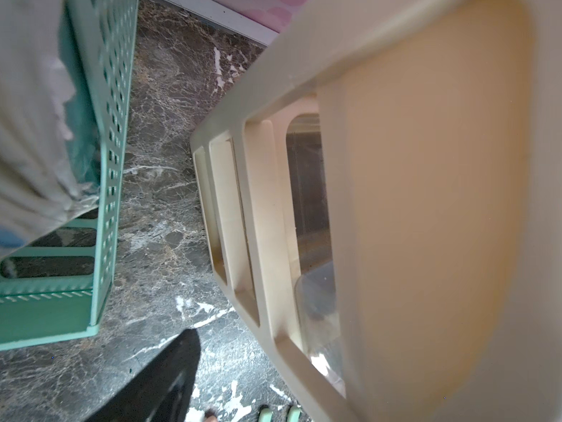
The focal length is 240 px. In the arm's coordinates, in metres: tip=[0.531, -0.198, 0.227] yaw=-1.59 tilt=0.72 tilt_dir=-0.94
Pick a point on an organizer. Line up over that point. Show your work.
Organizer: at (26, 310)
Going straight down, the gripper lands at: (252, 298)
Error right in the picture ≈ -0.118 m
Error up in the picture ≈ -0.023 m
Picture right, in the arm's axes = (cos(yaw), sin(yaw)) = (cos(-1.59), sin(-1.59)) = (-0.019, -1.000)
Picture up, in the arm's axes = (-sin(yaw), cos(yaw)) = (1.000, -0.019)
Move = error right * picture right + error up * picture up = -0.118 * (-0.019, -1.000) + (-0.023) * (1.000, -0.019) = (-0.021, 0.118) m
Target = tip + move = (0.531, -0.198) + (-0.021, 0.118) = (0.510, -0.080) m
Distance to move = sqrt((-0.021)^2 + 0.118^2) = 0.120 m
Lined up before moving (within 0.02 m)? 0.120 >= 0.02, so no
